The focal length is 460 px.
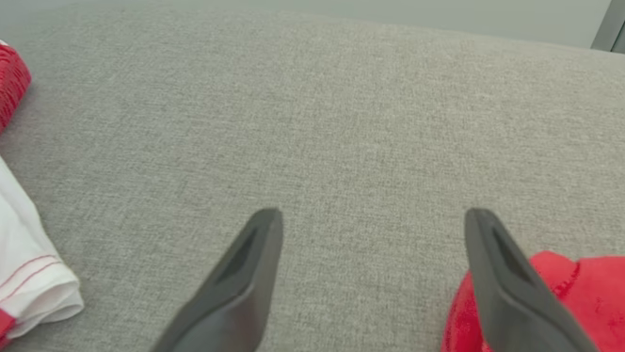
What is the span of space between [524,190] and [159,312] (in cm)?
16.4

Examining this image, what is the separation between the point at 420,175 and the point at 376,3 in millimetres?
489

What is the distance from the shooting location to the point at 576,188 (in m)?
0.21

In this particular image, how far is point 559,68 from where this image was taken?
30.8 centimetres

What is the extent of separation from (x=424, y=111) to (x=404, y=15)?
43.6 centimetres

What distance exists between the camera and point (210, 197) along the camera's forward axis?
0.20 metres

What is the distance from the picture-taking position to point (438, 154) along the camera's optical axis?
225 millimetres

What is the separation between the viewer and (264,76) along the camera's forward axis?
0.925ft

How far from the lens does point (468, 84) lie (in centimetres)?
28.1

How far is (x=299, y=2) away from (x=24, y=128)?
0.48 meters

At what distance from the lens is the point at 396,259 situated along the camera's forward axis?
0.585 ft

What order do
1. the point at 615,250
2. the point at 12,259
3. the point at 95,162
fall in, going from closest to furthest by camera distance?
1. the point at 12,259
2. the point at 615,250
3. the point at 95,162

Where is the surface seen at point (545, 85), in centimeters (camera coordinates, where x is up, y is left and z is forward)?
(5.8, -14.8, 28.3)

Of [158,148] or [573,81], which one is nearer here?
[158,148]

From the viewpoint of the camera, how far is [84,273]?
0.578 feet

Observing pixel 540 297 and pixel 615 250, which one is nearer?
pixel 540 297

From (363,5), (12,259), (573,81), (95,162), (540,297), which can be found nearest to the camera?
(540,297)

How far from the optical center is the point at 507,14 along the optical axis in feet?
2.02

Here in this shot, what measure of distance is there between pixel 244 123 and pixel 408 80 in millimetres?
107

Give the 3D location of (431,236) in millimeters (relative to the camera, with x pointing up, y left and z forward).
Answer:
(-25, -50, 187)

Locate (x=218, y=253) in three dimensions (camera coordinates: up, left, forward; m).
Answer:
(-0.030, 0.036, 0.182)

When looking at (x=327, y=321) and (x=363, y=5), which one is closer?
(x=327, y=321)

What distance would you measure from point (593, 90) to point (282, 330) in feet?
0.83
